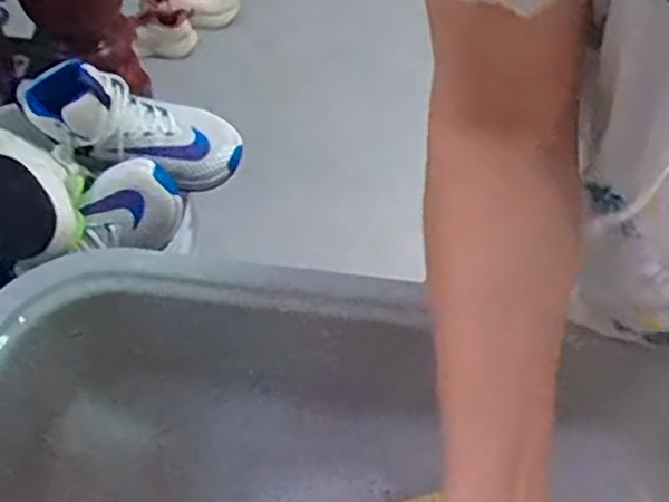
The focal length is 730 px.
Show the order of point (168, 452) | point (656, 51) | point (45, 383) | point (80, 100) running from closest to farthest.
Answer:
point (656, 51) < point (45, 383) < point (168, 452) < point (80, 100)

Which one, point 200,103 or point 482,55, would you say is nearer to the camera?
point 482,55

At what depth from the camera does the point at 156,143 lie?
833 mm

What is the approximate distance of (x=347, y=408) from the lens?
0.63 meters

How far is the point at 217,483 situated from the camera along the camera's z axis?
596 millimetres

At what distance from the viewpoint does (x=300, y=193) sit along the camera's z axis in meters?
1.93

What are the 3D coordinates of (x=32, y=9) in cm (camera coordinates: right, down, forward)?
(-45.6, -36.5, 108.7)

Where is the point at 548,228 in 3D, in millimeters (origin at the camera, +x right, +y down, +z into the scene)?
(107, -11, 364)

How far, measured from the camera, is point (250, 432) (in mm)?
607

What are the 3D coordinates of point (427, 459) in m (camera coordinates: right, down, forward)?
(0.081, 0.180, 0.631)

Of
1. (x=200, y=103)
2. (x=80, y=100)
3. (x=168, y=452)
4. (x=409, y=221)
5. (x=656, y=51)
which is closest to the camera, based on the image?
(x=656, y=51)

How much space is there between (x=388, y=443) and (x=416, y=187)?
1.75 m

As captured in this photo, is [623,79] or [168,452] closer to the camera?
[623,79]

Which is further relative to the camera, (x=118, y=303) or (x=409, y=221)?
(x=409, y=221)

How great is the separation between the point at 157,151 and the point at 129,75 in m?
0.45

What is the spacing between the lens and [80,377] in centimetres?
54.2

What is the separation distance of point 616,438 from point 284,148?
4.599 ft

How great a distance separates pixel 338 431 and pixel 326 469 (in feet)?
0.11

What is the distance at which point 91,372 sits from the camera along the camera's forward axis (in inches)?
21.45

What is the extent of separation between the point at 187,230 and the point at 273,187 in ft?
3.33

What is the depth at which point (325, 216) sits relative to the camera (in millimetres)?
2029

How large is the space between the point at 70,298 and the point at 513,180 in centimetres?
32.3

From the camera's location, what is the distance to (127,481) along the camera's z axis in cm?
57.0
